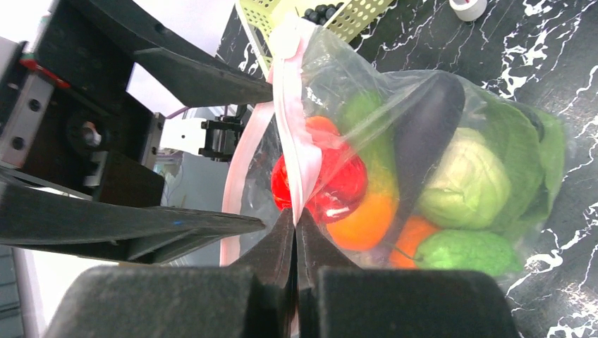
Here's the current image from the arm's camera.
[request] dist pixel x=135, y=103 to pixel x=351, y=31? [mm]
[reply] About 379 mm, straight-line.
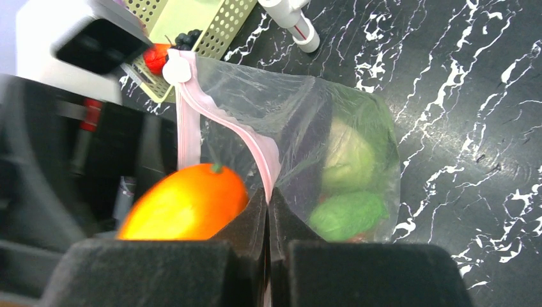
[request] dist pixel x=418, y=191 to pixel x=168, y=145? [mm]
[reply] About 349 mm, straight-line.
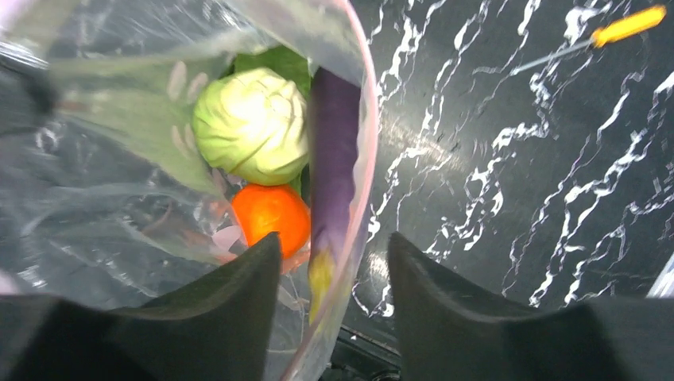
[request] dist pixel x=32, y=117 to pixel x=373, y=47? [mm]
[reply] About 364 mm, straight-line.
